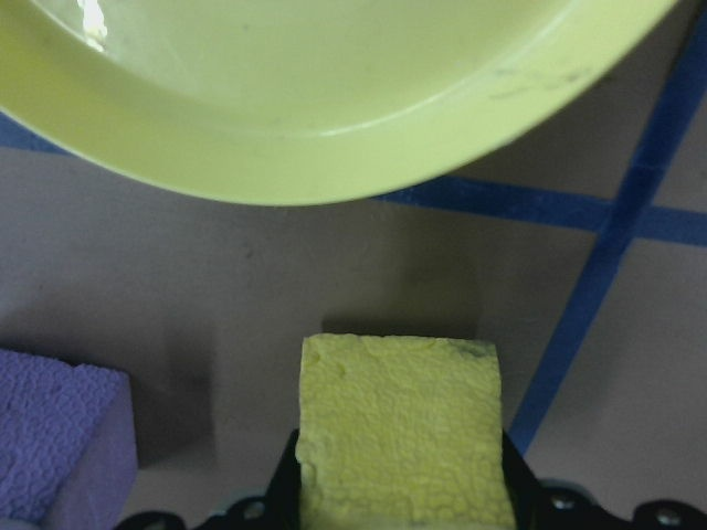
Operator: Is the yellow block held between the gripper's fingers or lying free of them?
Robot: Held between the fingers
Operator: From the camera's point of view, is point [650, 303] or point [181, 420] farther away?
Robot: Checking point [181, 420] against point [650, 303], the farther from the camera turns out to be point [181, 420].
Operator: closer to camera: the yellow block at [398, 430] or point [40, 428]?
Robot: Of the yellow block at [398, 430] and point [40, 428], the one in front from the camera's view is the yellow block at [398, 430].
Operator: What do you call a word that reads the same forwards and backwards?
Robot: A palindrome
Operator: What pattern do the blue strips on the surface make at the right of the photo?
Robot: A cross
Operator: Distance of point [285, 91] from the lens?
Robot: From the viewpoint of this photo, point [285, 91] is 12.4 cm away.
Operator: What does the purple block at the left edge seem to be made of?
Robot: It seems to be made of foam.
